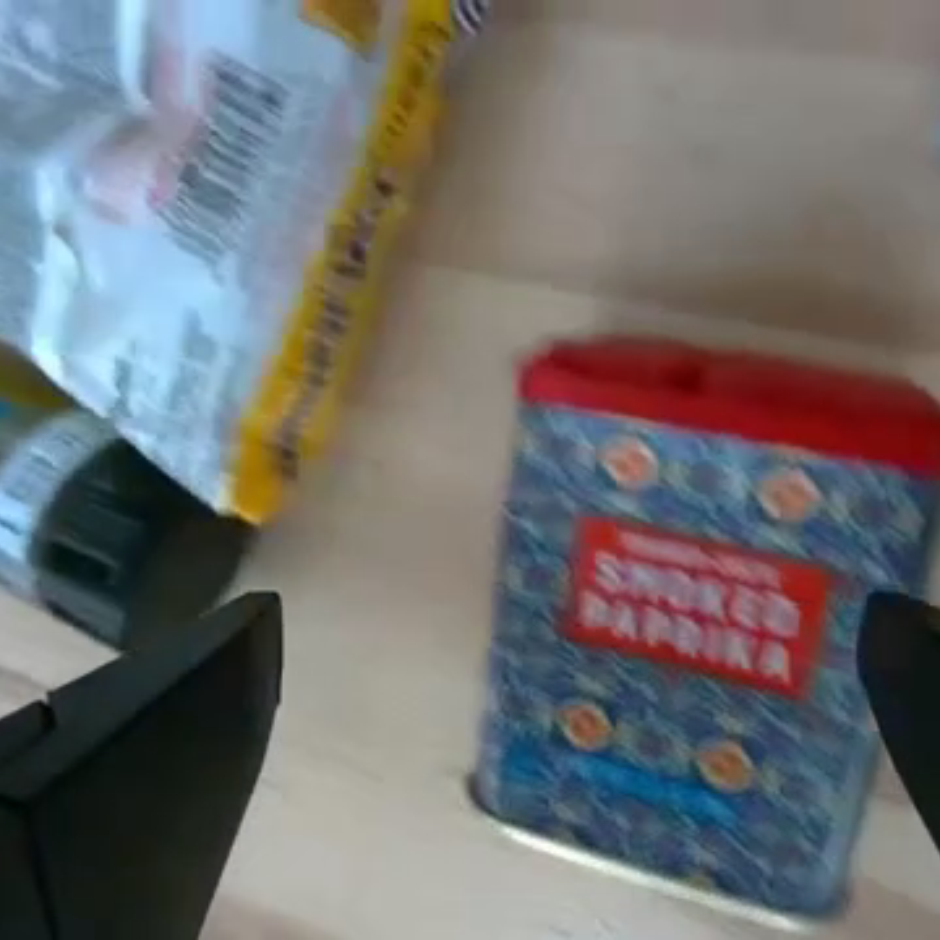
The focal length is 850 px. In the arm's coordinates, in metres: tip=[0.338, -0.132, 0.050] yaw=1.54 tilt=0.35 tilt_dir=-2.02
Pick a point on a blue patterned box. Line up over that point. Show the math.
Blue patterned box: at (732, 481)
Where the gripper would land: (608, 576)
Offset right in the image ~ 0.017 m
Offset up in the image ~ 0.017 m
Image right, in the arm's axes = (cos(yaw), sin(yaw)) = (cos(1.54), sin(1.54)) = (0.031, 1.000)
Image up, in the arm's axes = (-sin(yaw), cos(yaw)) = (-1.000, 0.031)
Move = offset right * image right + offset up * image up = 0.017 * (0.031, 1.000) + 0.017 * (-1.000, 0.031) = (-0.016, 0.018) m
Target = tip + move = (0.338, -0.132) + (-0.016, 0.018) = (0.322, -0.114) m
Distance to move = sqrt((-0.016)**2 + 0.018**2) = 0.024 m
Lined up before the move (within 0.02 m)? 0.024 >= 0.02, so no
